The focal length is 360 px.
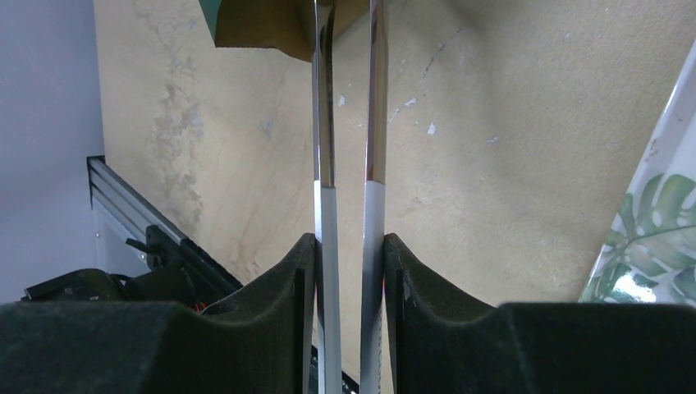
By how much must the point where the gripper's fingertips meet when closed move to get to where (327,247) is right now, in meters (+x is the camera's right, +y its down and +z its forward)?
(-0.009, 0.001, -0.015)

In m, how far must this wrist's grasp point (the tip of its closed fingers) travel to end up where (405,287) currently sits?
0.06

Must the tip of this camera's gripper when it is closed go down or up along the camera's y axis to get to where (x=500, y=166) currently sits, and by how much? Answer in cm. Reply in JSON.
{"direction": "up", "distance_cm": 3.6}

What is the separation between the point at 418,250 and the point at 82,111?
0.55 m

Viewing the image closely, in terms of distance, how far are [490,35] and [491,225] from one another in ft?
0.34

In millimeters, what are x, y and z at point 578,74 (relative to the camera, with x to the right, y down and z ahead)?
(106, -61, 166)

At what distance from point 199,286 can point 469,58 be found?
0.38 meters

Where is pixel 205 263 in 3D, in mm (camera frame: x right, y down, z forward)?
(-174, 71, 412)

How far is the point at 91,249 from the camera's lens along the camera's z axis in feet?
2.05

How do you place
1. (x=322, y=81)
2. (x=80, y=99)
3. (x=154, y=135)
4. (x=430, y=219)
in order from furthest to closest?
(x=80, y=99), (x=154, y=135), (x=430, y=219), (x=322, y=81)

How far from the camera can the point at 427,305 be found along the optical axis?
2.87 inches

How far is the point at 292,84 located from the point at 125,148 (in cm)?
33.6

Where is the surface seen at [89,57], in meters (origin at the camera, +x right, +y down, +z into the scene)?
(-0.374, -0.204, 0.492)

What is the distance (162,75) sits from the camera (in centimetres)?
38.1

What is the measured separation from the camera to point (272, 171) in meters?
0.31

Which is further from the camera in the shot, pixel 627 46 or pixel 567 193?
pixel 567 193

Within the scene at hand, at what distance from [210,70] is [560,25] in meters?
0.29

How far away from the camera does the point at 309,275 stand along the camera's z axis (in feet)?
0.34

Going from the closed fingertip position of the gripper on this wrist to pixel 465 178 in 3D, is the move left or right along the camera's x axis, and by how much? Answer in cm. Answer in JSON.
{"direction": "right", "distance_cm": 6.8}

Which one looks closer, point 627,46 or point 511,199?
point 627,46

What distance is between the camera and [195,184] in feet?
1.29

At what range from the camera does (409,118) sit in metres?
0.22

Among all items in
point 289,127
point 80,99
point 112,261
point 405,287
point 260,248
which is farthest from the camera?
point 112,261

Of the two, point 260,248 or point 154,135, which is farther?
point 154,135

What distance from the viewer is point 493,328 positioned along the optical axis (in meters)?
0.04

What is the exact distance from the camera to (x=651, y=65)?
0.494ft

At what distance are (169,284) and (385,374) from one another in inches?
10.51
